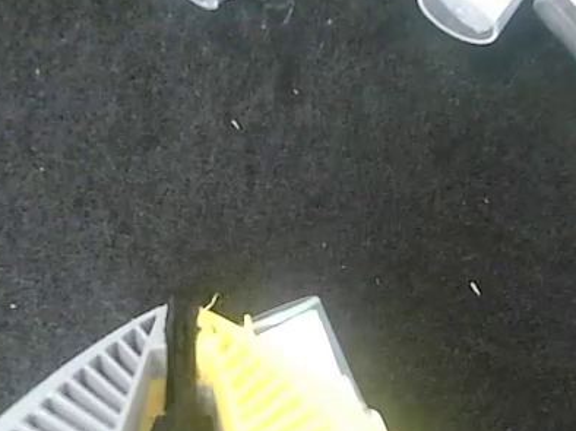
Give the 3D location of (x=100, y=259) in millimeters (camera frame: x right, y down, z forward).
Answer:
(-38, 9, 132)

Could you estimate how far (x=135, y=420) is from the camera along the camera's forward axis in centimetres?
10.1

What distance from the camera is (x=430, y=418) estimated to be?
0.136 metres

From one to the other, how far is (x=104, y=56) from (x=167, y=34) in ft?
0.045

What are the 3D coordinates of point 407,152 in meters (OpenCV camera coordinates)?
(0.025, -0.013, 0.140)

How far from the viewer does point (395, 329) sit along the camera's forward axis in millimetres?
137

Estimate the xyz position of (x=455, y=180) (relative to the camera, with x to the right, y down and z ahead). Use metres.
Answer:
(0.035, -0.007, 0.141)

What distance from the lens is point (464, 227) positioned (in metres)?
0.140

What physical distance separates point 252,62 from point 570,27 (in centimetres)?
6.2

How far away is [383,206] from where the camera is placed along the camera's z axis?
0.139 m

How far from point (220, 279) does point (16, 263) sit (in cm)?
4.1

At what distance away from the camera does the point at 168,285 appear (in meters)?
0.133

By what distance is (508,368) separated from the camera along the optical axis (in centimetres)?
13.9

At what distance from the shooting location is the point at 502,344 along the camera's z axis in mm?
139

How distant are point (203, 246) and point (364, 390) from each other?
44mm

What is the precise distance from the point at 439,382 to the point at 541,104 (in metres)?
0.061

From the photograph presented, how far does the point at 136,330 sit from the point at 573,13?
10.0 centimetres

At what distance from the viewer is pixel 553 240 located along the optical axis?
0.464ft
